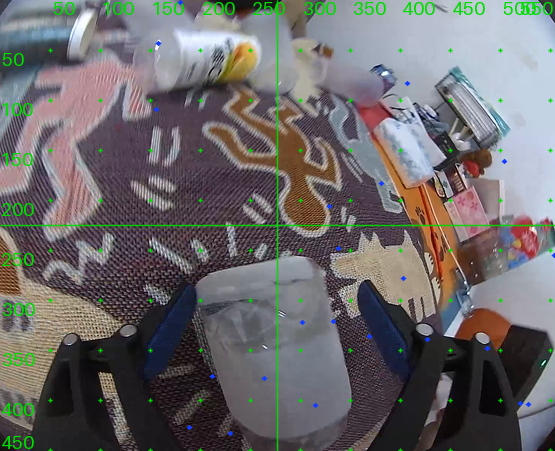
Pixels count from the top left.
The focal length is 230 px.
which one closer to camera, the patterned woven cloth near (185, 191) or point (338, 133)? patterned woven cloth near (185, 191)
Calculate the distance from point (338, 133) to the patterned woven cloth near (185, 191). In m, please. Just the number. 0.252
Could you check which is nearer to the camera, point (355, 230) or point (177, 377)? point (177, 377)
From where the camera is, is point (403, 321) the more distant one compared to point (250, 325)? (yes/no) no
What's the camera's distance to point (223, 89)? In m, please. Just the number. 0.223
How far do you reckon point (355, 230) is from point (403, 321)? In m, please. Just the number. 0.167
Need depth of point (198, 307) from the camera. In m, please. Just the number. 0.128
